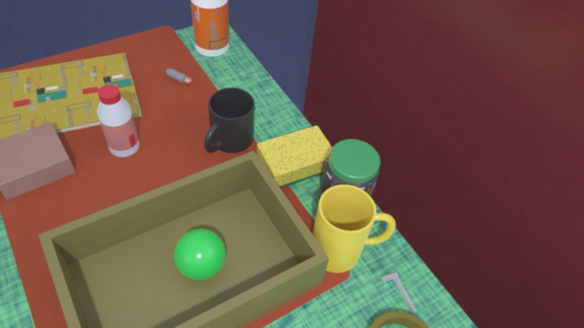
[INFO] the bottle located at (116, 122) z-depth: 28.0 inches
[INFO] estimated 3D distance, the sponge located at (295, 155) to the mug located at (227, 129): 4.5 inches
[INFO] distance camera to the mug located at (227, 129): 29.5 inches
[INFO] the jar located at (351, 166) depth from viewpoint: 26.1 inches
